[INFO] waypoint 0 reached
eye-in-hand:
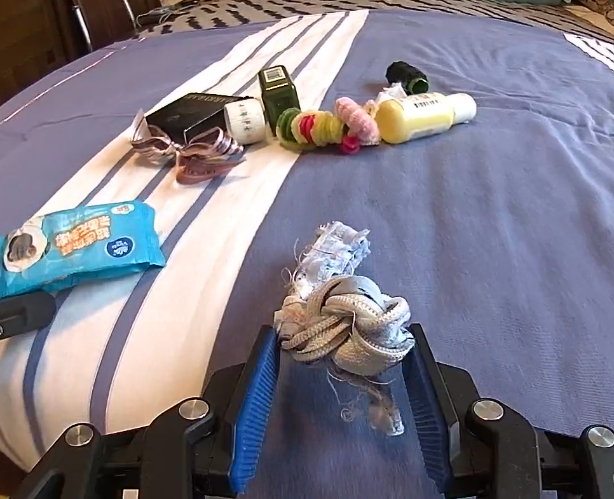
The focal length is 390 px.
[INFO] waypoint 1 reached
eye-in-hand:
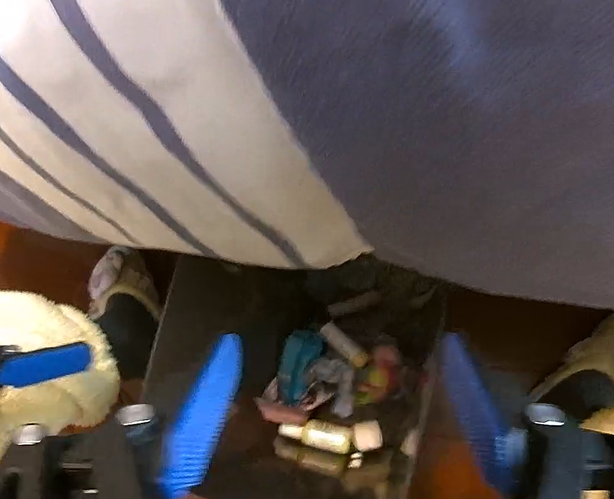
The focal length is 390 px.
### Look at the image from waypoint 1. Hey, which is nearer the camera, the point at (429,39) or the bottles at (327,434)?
the point at (429,39)

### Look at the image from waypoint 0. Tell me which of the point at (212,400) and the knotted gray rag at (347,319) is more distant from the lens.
the knotted gray rag at (347,319)

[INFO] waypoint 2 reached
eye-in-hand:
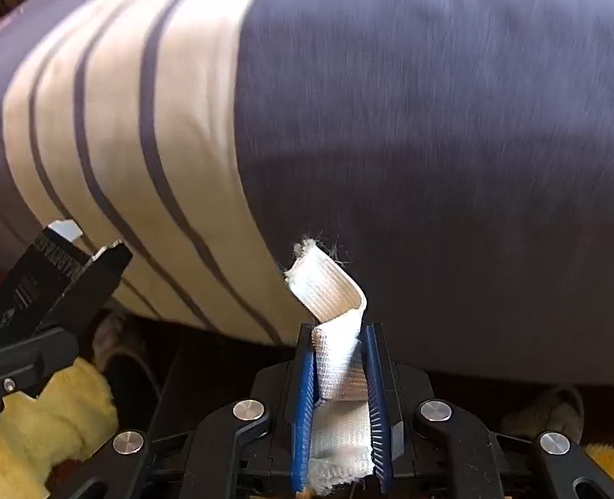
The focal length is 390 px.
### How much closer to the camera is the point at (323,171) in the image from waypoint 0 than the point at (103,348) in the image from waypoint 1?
5.3 inches

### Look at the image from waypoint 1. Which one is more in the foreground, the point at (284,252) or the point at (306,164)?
the point at (306,164)

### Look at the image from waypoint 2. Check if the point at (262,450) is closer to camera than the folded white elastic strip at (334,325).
yep

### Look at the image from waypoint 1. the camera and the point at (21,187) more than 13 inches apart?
nope

